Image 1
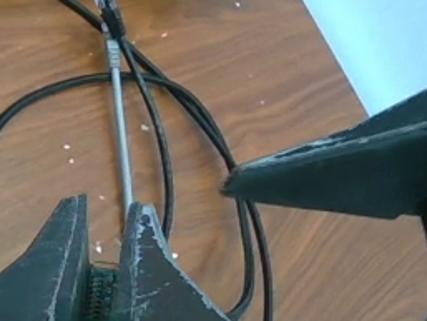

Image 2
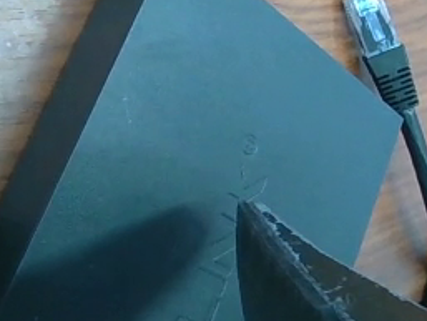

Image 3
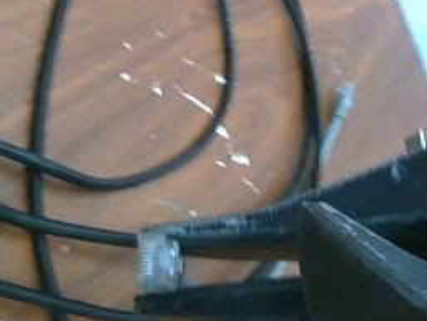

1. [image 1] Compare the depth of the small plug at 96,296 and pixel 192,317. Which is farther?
The small plug at 96,296
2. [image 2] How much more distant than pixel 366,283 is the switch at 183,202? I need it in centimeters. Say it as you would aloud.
Six centimetres
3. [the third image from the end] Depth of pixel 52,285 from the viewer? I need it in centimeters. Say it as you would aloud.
Ten centimetres
